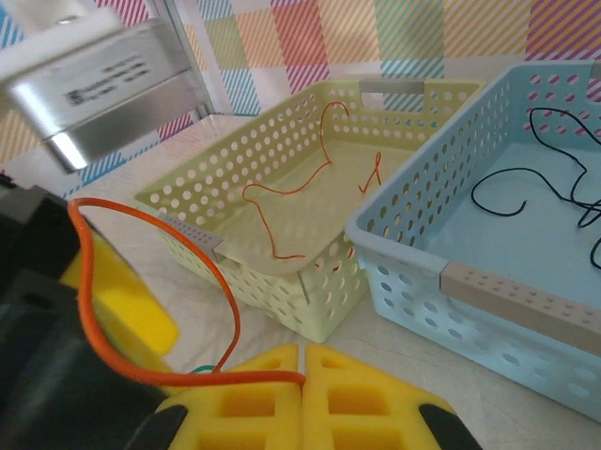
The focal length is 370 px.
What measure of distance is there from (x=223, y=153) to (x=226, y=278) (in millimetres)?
155

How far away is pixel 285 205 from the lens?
0.401 m

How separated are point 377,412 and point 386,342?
0.182m

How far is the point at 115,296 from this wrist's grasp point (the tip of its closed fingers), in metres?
0.100

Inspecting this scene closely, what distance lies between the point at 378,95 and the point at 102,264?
36.2 cm

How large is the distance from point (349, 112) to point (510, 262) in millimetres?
269

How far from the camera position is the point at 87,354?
7.1 centimetres

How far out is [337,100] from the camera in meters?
0.460

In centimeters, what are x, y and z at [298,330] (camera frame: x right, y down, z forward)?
(0.1, 7.3, 25.9)

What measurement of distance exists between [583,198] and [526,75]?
0.428 ft

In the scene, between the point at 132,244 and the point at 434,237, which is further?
the point at 132,244

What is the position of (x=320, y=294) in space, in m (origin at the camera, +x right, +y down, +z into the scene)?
(0.015, 0.042, 0.228)

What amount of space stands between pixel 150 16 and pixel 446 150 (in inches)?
25.46

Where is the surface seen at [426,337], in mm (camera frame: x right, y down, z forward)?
(85, 73, 238)

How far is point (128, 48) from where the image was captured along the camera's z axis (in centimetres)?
9.4

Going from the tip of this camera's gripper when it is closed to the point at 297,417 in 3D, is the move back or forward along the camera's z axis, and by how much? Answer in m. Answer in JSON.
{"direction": "back", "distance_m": 0.032}

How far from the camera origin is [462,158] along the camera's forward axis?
313 millimetres

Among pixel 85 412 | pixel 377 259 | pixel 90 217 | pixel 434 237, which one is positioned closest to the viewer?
pixel 85 412

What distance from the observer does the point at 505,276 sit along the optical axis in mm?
259

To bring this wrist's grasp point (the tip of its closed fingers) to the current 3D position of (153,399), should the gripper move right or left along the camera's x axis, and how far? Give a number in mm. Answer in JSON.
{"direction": "left", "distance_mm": 33}

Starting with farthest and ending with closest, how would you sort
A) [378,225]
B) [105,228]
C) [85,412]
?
[105,228]
[378,225]
[85,412]

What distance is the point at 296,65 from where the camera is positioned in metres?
0.591

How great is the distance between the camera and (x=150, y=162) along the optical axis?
2.031ft

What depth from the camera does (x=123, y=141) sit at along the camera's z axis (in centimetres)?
9.8

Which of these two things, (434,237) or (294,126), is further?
(294,126)

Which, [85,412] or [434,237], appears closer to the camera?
[85,412]

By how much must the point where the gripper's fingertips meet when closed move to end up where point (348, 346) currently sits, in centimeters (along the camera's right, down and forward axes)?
(3.4, 4.6, 15.6)
